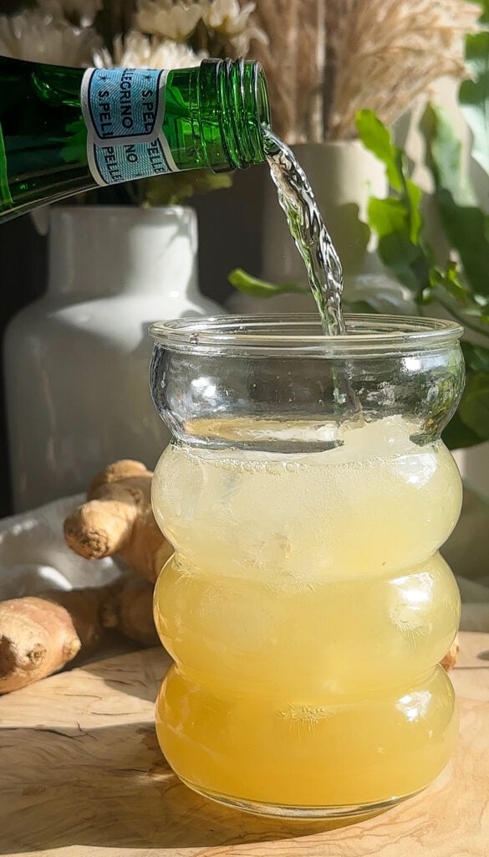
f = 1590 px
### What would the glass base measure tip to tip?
Approx. 2.3 inches

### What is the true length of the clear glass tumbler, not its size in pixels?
Approx. 4.7 inches

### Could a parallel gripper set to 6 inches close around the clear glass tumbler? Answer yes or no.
Yes

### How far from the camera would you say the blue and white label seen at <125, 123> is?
Approx. 15.8 inches

